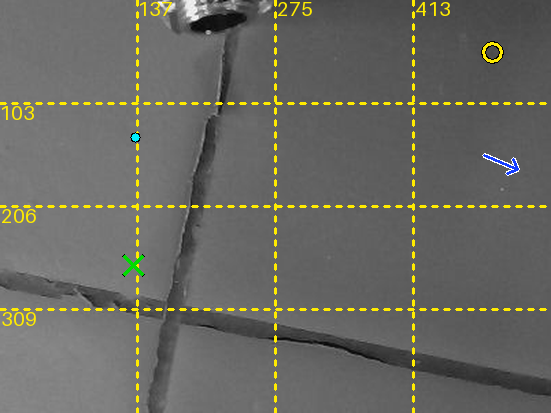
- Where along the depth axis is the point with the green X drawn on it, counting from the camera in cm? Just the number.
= 33.0
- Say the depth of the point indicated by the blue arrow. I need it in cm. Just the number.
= 34.1
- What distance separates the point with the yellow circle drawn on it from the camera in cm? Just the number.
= 33.5
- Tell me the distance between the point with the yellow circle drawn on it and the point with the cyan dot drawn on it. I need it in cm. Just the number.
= 18.8
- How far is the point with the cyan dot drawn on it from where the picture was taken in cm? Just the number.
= 32.5
